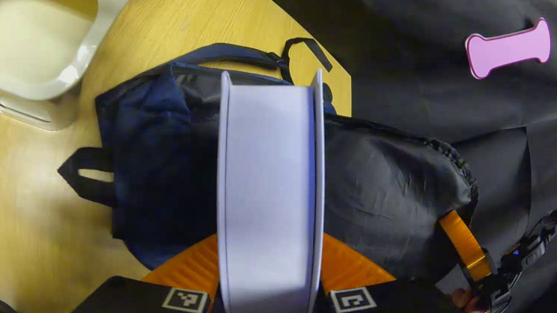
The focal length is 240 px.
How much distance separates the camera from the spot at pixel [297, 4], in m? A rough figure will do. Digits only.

0.40

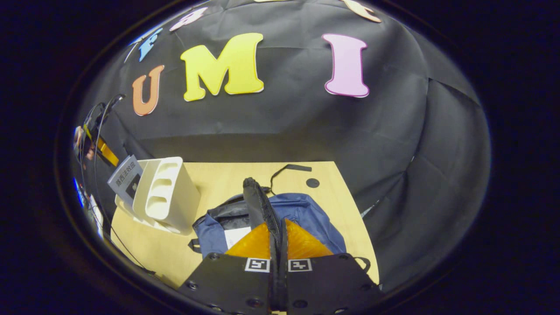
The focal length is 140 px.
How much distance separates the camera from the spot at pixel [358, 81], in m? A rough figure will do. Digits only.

0.36

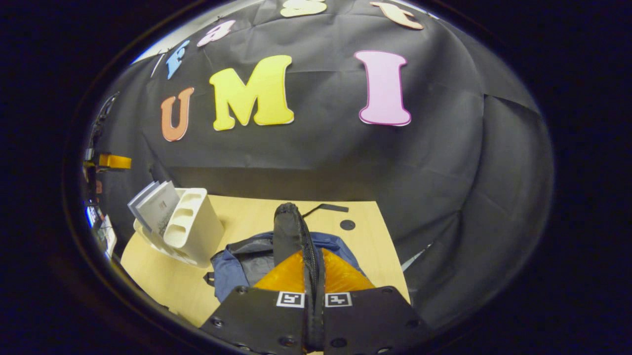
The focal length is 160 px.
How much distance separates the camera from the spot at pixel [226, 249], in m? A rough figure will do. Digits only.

0.39

